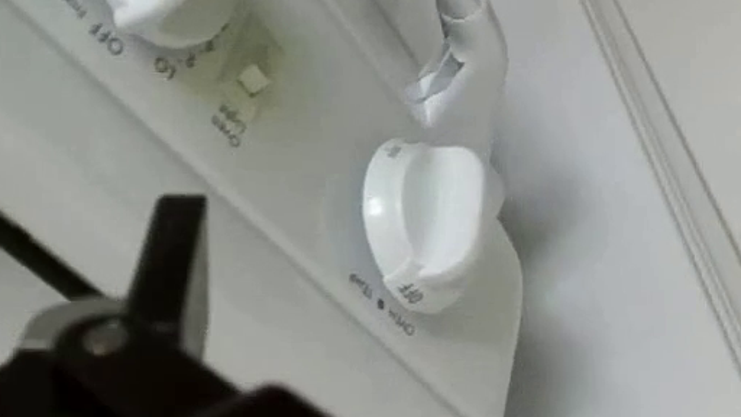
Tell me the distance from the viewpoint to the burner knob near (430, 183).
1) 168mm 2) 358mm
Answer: 2
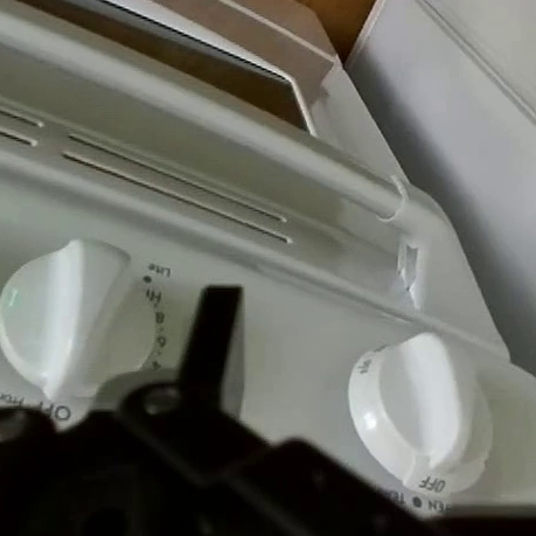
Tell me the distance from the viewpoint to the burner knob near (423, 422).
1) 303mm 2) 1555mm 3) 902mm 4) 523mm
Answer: 1
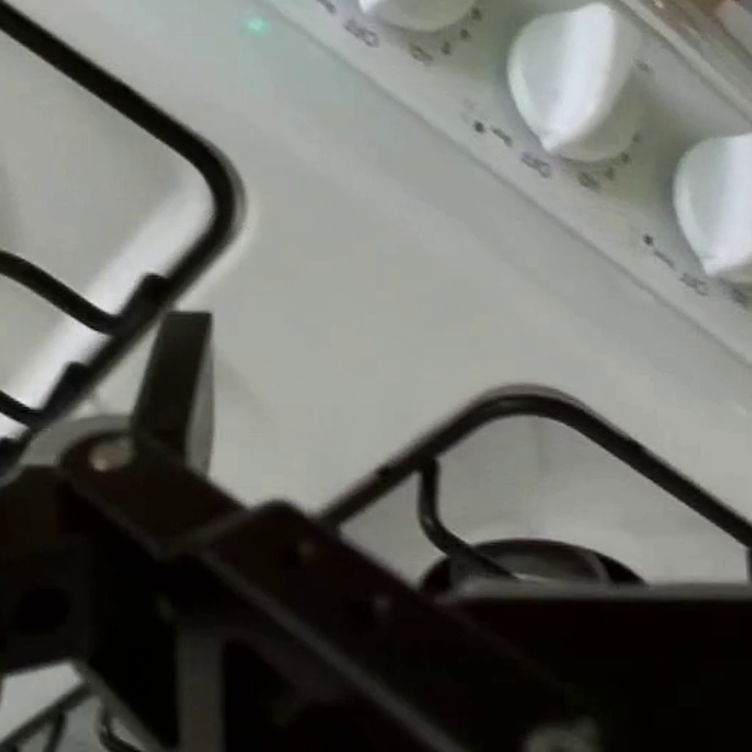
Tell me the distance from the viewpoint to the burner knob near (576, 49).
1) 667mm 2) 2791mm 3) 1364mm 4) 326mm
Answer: 4
